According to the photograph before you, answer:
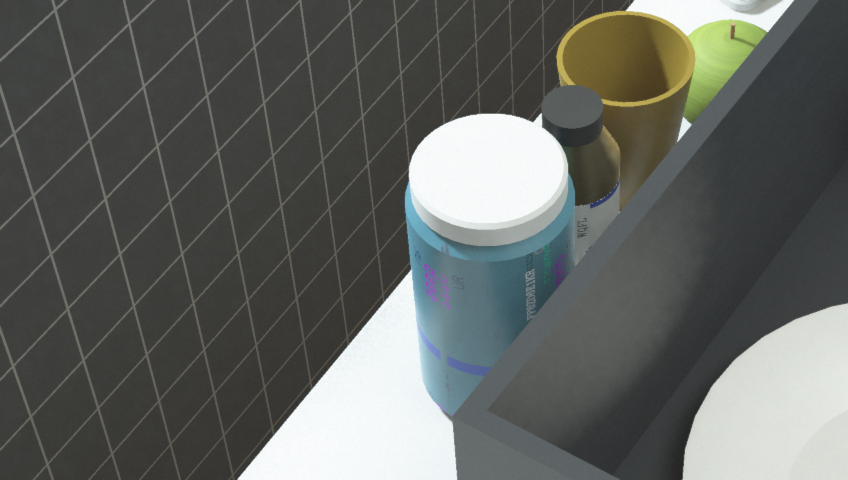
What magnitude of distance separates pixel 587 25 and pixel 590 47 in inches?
0.59

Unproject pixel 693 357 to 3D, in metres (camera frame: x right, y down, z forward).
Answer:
(0.134, 0.059, 0.984)

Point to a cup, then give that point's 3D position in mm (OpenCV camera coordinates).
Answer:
(632,73), at (112, -89, 1060)

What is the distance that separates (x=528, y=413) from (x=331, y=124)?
0.809 meters

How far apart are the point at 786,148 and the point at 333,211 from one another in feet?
2.416

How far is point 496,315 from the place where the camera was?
35.56 inches

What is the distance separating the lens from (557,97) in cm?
96.5

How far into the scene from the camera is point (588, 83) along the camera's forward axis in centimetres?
105.7

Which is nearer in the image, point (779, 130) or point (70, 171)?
point (779, 130)

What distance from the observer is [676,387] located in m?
0.981

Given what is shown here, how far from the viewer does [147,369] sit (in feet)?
4.910

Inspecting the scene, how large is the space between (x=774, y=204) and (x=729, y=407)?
11.1 cm

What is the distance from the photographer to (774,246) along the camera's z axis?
102.6 cm

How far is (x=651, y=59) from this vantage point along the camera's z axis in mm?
1049

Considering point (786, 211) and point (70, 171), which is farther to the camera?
point (70, 171)

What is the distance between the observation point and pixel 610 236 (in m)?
0.830

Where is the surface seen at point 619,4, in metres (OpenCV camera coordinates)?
(0.202, -0.244, 2.044)
